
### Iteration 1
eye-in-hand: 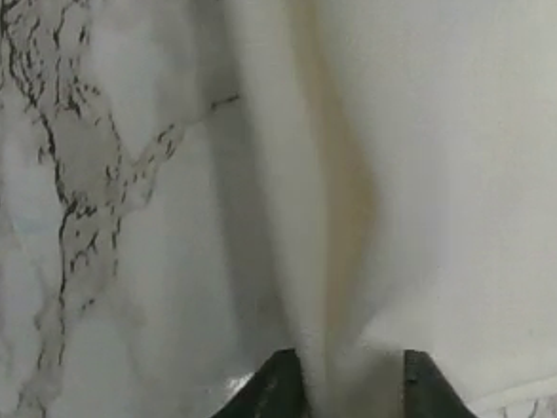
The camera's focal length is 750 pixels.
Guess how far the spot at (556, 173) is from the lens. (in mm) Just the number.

168

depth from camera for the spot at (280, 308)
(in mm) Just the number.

169

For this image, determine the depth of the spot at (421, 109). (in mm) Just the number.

159

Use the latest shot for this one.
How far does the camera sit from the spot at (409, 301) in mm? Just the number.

168

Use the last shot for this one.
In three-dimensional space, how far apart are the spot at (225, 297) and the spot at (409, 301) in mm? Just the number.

41


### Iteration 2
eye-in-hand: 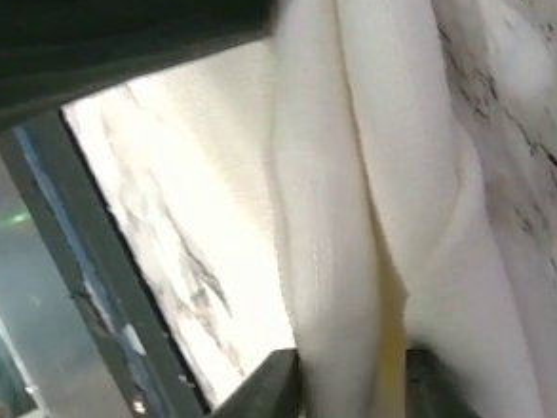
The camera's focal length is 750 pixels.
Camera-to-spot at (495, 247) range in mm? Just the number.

125


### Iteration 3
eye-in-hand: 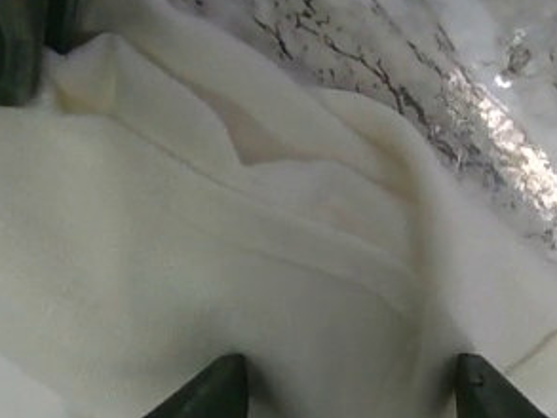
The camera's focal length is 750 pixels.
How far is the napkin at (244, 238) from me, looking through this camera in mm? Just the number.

146

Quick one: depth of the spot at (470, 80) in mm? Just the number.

157

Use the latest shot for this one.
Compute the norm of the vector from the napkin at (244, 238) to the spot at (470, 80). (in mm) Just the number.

59

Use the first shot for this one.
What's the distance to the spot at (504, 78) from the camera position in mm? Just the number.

161

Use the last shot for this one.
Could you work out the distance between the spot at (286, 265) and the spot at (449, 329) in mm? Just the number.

35

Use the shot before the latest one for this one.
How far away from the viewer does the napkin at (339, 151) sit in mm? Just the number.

129

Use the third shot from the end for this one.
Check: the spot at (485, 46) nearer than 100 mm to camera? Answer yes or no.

No

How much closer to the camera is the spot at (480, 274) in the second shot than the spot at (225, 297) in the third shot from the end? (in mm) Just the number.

45

